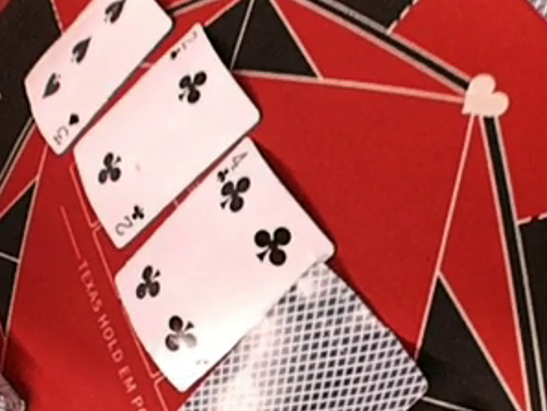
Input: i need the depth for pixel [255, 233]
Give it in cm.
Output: Roughly 22.9 centimeters
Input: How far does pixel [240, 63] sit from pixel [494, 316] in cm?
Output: Roughly 14.2 centimeters
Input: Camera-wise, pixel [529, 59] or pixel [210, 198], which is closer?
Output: Pixel [529, 59]
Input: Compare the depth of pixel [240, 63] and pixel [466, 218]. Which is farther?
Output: Pixel [240, 63]
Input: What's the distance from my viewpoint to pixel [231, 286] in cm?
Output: Roughly 23.0 centimeters
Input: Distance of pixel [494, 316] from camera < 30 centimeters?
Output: Yep
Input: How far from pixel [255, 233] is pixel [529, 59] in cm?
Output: Roughly 11.5 centimeters
